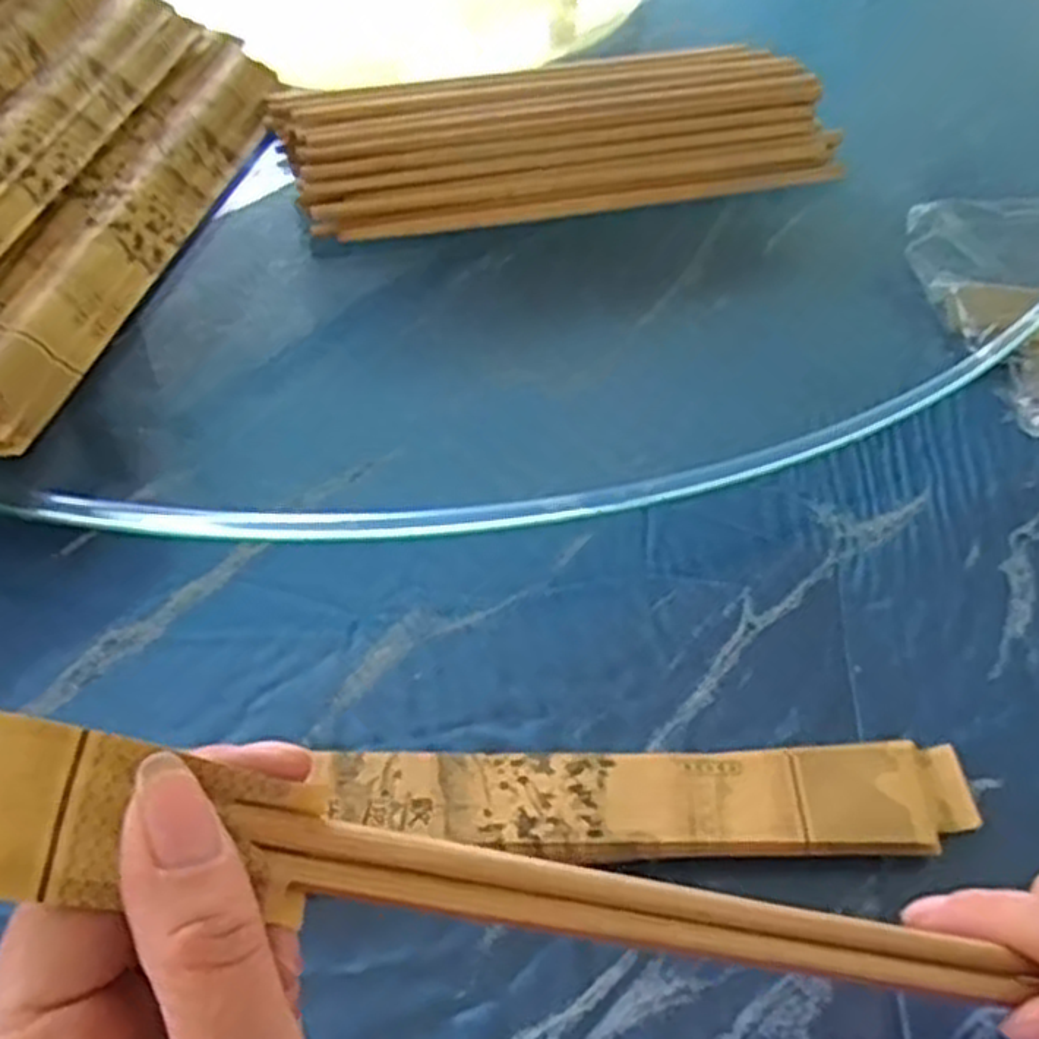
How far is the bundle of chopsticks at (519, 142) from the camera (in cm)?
49.4
